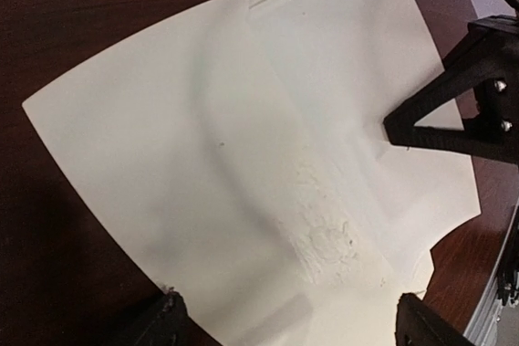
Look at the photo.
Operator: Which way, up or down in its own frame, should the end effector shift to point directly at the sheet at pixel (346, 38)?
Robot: up
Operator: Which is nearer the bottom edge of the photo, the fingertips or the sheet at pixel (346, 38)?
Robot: the fingertips
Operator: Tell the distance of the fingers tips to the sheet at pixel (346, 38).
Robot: 12.1 cm
